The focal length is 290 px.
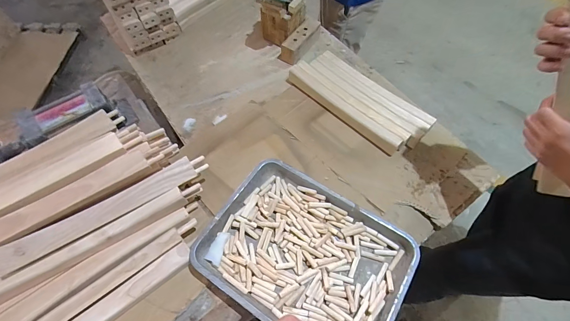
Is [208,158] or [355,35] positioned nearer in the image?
[208,158]

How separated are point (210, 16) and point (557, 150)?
991 mm

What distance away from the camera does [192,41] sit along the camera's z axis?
944mm

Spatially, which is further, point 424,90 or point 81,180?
point 424,90

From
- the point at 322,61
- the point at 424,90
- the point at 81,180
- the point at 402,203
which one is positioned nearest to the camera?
the point at 81,180

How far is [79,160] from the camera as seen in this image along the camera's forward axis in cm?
58.1

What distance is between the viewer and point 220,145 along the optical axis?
74.6 cm

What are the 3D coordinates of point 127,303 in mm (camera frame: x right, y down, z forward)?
(-300, 272, 550)

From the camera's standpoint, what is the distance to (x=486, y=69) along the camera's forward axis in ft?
6.040

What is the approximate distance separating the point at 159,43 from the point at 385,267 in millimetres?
898

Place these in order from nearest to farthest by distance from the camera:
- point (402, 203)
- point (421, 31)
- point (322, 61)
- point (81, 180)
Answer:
point (81, 180) → point (402, 203) → point (322, 61) → point (421, 31)

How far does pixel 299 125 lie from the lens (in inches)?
30.97

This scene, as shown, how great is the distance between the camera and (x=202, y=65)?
0.894 m

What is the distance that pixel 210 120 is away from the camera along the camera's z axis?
0.795 m

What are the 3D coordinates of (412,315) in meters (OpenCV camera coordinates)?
(0.532, 0.643, 1.204)

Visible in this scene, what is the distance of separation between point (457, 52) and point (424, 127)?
1.632 m

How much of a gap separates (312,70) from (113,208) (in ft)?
1.941

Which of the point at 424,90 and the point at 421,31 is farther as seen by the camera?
the point at 421,31

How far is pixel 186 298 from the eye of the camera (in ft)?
1.887

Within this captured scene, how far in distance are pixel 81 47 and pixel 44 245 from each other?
1.999 m

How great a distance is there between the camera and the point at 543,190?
52.1cm

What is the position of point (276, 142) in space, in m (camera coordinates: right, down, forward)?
(-0.021, -0.047, 0.766)

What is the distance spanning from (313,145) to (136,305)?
52.1cm
